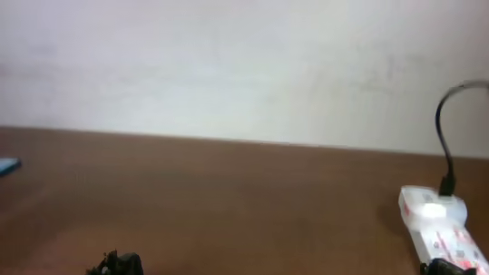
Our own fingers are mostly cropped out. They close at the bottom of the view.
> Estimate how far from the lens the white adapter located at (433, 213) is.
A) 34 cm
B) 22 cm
A
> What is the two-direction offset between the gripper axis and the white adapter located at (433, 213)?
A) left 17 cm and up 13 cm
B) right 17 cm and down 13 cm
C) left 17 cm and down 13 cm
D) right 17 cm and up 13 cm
B
